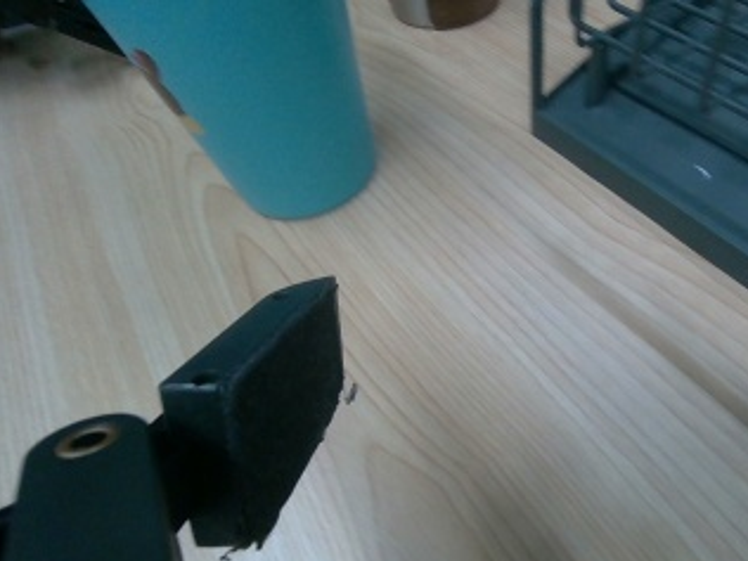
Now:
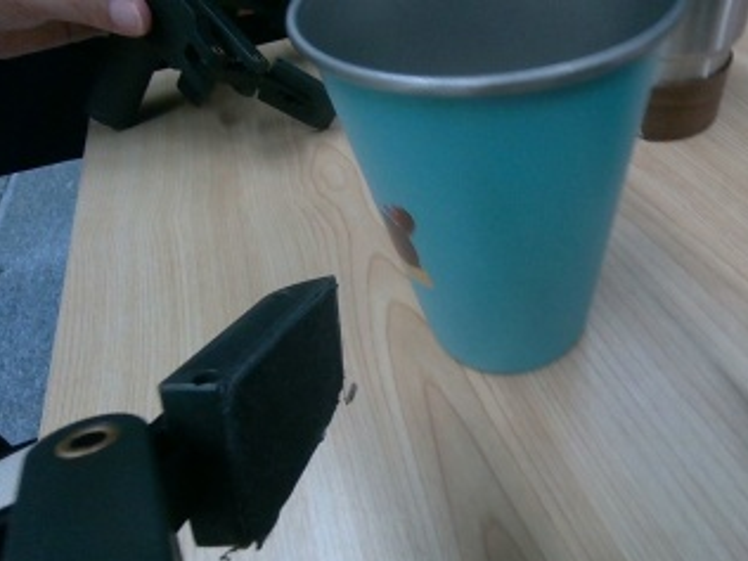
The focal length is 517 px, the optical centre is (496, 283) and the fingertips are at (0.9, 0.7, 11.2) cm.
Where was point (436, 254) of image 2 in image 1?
[196, 95]
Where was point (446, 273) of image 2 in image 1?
[214, 115]
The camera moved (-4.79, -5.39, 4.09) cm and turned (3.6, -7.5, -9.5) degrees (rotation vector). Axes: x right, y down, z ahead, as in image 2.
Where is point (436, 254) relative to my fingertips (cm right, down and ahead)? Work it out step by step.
Same point in image 1: (196, 95)
Lens distortion: small
Corrected for the turn = (196, 95) rotated by (-3.6, 7.5, 9.5) degrees = (315, 103)
Shift in y = 103 - 254 = -151 px
Pixels from centre = 103 - 283 = -180 px
Depth = (focal length · move down - pixels from centre · move ahead) / shift = (517 · (-5.39) - (-180) · 4.09) / (-151) = (-2786.63 - (-736.2)) / (-151) = -2050.43 / (-151) = 13.6 cm
Right of the camera = (x - centre x) · depth / focal length = (436 - 496) · 13.6 / 517 = -1.6 cm
Down from the camera = (y - centre y) · depth / focal length = (254 - 283) · 13.6 / 517 = -0.8 cm
From the fingertips = (right, down, depth) - fingertips = (-1.6, -0.8, 13.6) - (0.9, 0.7, 11.2) = (-2.5, -1.5, 2.4) cm
Would closing now pinch that exact spot? no
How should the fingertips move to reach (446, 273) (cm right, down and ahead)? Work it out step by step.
Same point in image 1: (214, 115)
Lens distortion: small
Corrected for the turn = (214, 115) rotated by (-3.6, 7.5, 9.5) degrees = (327, 123)
Shift in y = 123 - 273 = -150 px
Pixels from centre = 123 - 283 = -160 px
Depth = (focal length · move down - pixels from centre · move ahead) / shift = (517 · (-5.39) - (-160) · 4.09) / (-150) = (-2786.63 - (-654.4)) / (-150) = -2132.23 / (-150) = 14.2 cm
Right of the camera = (x - centre x) · depth / focal length = (446 - 496) · 14.2 / 517 = -1.4 cm
Down from the camera = (y - centre y) · depth / focal length = (273 - 283) · 14.2 / 517 = -0.3 cm
From the fingertips = (right, down, depth) - fingertips = (-1.4, -0.3, 14.2) - (0.9, 0.7, 11.2) = (-2.3, -1.0, 3.0) cm
Would closing now pinch that exact spot? no
